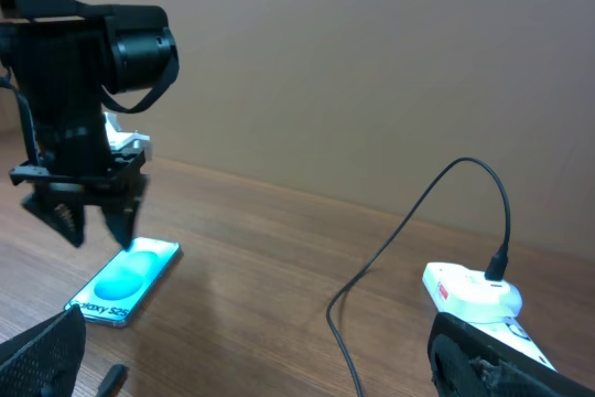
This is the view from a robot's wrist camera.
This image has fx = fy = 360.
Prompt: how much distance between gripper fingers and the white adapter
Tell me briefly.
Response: My estimate: 317 mm.

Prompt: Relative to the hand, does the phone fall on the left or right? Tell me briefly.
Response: I'd say left.

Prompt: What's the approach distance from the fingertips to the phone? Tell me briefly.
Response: Close to 216 mm.

